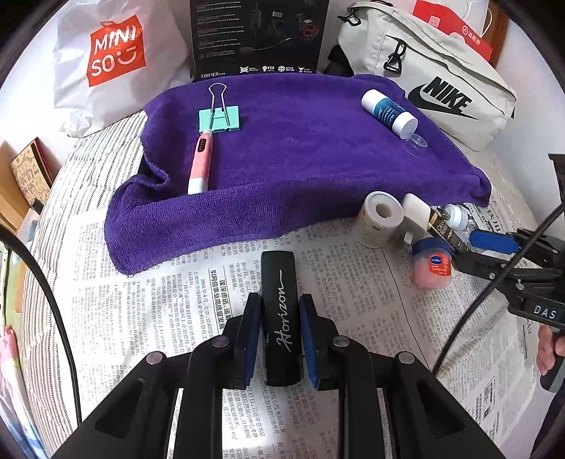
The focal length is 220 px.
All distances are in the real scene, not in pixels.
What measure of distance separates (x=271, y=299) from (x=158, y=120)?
193mm

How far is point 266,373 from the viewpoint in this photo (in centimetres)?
10.0

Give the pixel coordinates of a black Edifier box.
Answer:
(258, 35)

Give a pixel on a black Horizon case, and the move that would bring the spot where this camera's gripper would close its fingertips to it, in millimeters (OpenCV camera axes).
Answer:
(281, 311), offset (1, 0, -18)

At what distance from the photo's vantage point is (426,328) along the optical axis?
0.12m

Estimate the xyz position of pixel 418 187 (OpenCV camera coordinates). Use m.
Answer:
(0.112, -0.046, 0.144)

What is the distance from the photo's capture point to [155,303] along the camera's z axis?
120 mm

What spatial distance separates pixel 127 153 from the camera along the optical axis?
188mm

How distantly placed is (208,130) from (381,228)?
17.6cm

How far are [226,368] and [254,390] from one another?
0.05 meters

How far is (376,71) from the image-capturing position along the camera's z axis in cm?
23.7

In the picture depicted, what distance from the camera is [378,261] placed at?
14.4 cm

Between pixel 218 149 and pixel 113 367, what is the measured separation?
0.20 meters

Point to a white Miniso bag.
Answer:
(117,53)

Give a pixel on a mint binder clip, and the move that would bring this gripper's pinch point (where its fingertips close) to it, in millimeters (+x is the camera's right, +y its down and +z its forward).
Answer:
[219,118], offset (-60, -163, 57)

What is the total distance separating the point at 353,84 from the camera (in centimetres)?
23.5

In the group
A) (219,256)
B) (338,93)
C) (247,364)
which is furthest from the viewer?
(338,93)

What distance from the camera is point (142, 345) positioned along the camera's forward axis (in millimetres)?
106

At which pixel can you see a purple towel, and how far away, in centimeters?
(300, 148), 18.6 centimeters

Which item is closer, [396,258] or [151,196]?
[151,196]

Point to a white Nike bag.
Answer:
(441, 71)

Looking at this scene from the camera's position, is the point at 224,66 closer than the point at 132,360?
No

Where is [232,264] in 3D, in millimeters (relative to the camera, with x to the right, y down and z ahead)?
(-30, 12, 137)
